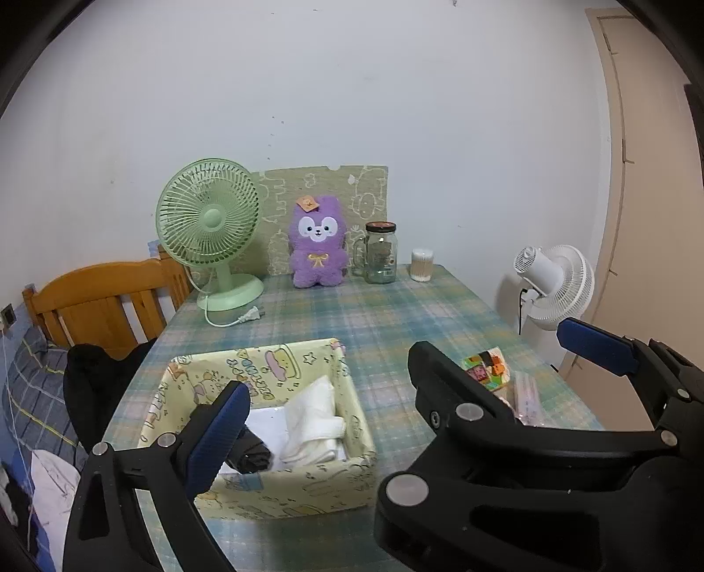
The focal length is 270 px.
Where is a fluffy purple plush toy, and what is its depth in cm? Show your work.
Pixel: (316, 233)
Endpoints: (290, 242), (343, 240)
Size in pixels = √((343 − 290)² + (242 − 240)²) = 53 px
Actual size ≈ 12.5 cm
Depth = focal length × actual size ÷ size in pixels = 270 × 12.5 ÷ 53 = 63.7 cm
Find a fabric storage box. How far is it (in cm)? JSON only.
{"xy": [275, 372], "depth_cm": 28.6}
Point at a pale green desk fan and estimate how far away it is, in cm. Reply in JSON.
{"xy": [209, 207], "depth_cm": 41.6}
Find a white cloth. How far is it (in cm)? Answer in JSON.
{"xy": [313, 427], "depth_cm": 22.0}
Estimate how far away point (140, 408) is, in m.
0.291
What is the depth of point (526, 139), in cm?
62.3
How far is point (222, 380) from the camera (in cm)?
27.4
